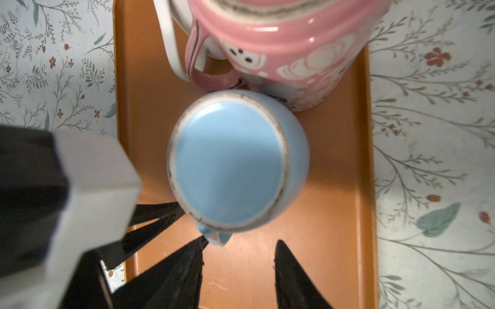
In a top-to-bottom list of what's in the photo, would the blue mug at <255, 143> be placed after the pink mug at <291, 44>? yes
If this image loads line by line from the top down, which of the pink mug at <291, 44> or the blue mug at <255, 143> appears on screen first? the pink mug
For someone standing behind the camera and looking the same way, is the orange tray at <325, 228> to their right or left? right
